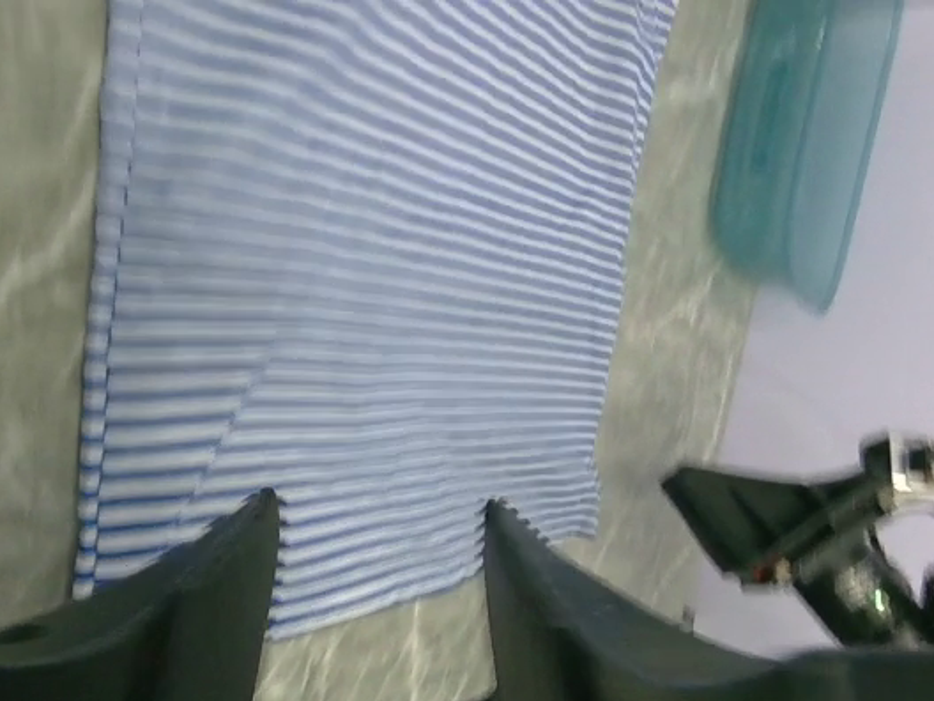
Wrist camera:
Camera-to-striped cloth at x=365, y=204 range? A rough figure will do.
That's 32 centimetres.

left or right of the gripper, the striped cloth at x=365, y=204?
I'd say left.

